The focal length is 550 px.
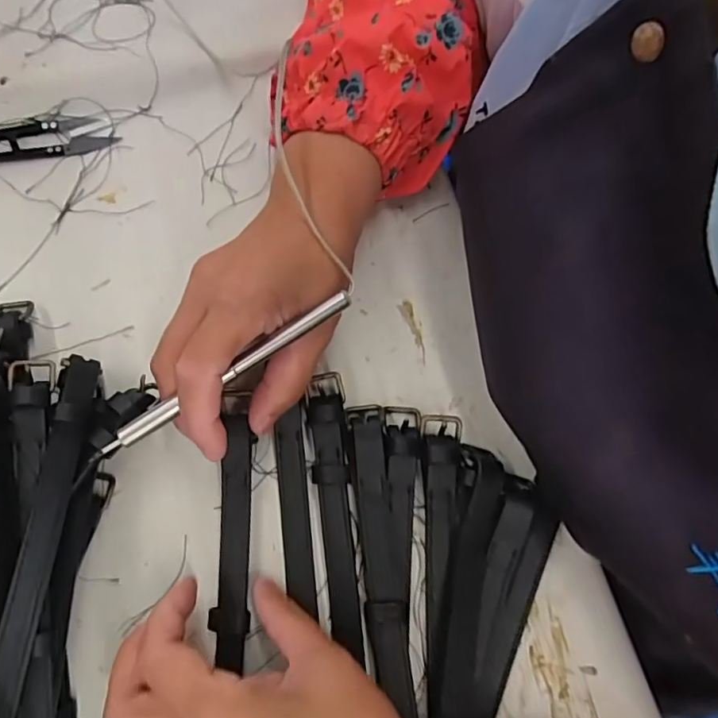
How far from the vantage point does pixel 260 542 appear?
0.291m

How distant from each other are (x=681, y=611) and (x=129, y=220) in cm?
32.9

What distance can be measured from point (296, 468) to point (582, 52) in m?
0.222

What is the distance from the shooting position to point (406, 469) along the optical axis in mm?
302

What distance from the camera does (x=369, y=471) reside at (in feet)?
0.965

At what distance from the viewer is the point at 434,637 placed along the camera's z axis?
284 mm

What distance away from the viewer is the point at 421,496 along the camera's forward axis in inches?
11.91

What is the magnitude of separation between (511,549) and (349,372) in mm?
124

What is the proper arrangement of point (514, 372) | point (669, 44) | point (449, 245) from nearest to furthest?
1. point (669, 44)
2. point (514, 372)
3. point (449, 245)

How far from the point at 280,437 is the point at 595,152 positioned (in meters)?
0.194

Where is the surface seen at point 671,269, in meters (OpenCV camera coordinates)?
(0.104, -0.030, 0.209)

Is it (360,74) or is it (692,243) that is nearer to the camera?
(692,243)

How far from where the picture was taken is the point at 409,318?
0.335 meters

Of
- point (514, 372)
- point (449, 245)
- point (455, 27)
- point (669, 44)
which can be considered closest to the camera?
point (669, 44)

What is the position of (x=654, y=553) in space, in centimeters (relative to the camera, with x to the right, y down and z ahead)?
(11.0, 7.5, 23.1)

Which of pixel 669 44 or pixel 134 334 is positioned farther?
pixel 134 334

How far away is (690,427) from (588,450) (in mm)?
40

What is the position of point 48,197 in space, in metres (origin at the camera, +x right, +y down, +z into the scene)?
(-0.189, -0.098, 0.312)

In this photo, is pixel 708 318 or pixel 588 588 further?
pixel 588 588

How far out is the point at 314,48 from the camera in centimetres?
29.3

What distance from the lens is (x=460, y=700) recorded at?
0.271 m

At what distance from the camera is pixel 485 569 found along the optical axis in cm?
29.3

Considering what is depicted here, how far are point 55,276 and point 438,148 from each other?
23.3 centimetres
